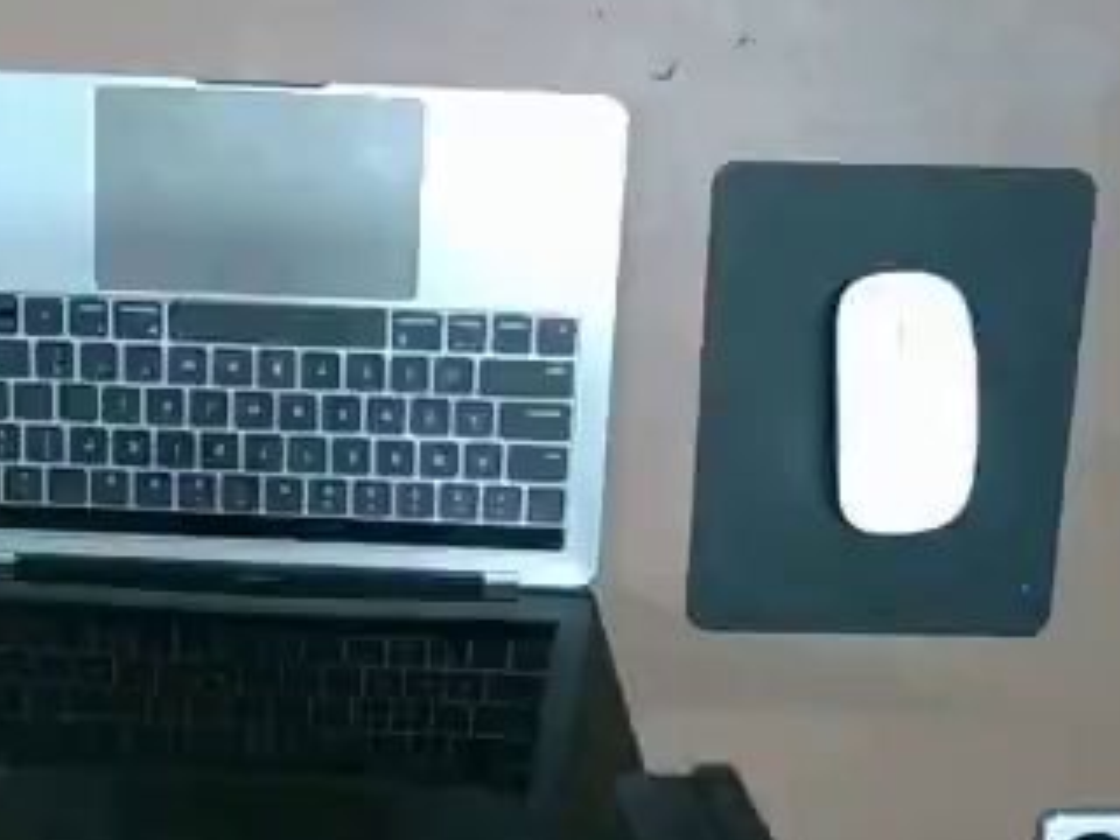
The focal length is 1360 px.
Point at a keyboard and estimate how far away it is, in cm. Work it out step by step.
Position in the image: (302, 421)
Edges: (249, 534), (257, 306)
Span in the image = sqrt((257 - 249)**2 + (534 - 306)**2) = 228 px
Actual span ~ 10.0 cm
Depth = focal length * actual span / span in the image = 1360 * 10.0 / 228 = 59.6 cm
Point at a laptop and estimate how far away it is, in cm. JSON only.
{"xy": [257, 351], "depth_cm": 57.8}
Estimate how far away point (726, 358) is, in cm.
58.4
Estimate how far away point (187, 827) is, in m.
0.420
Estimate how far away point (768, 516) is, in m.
0.596
